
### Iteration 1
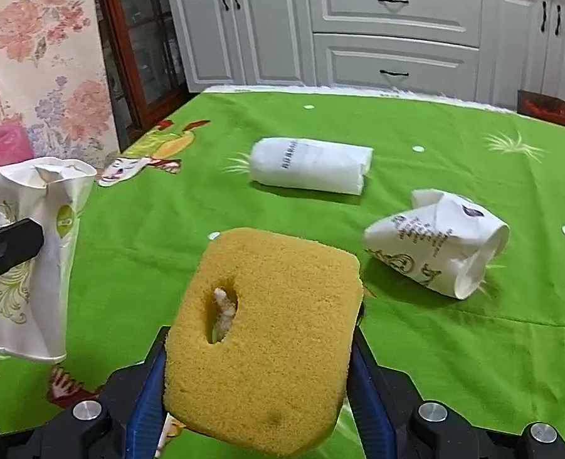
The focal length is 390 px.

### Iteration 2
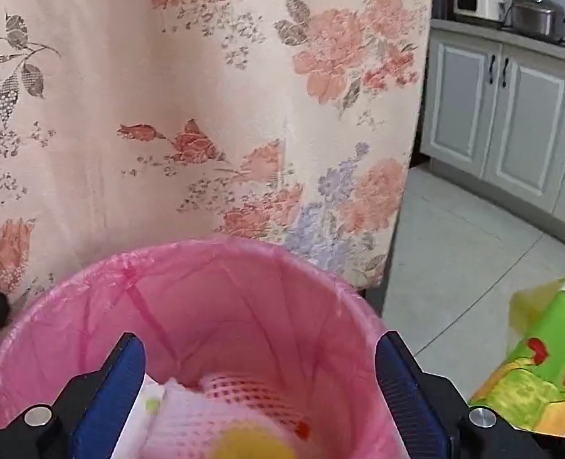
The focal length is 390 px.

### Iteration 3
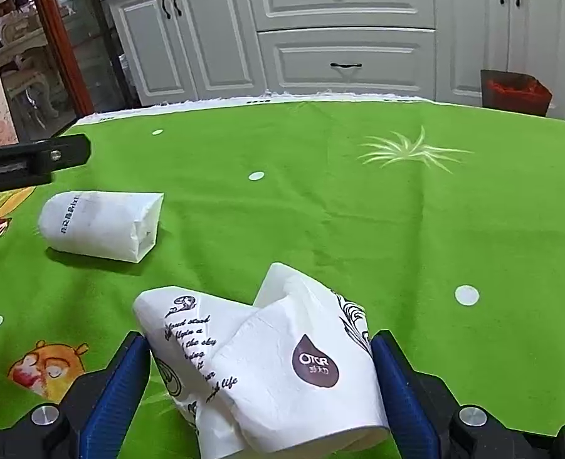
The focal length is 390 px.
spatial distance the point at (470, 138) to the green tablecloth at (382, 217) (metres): 0.12
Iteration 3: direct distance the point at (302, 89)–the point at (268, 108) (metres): 1.36
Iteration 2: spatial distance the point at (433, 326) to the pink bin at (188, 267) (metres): 1.00
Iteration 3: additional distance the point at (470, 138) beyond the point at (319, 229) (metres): 0.05
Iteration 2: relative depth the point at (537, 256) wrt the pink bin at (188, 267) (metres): 1.04
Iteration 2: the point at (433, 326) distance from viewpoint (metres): 1.10
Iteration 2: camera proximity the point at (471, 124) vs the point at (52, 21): point at (52, 21)
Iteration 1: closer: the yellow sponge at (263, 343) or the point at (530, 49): yellow sponge at (263, 343)
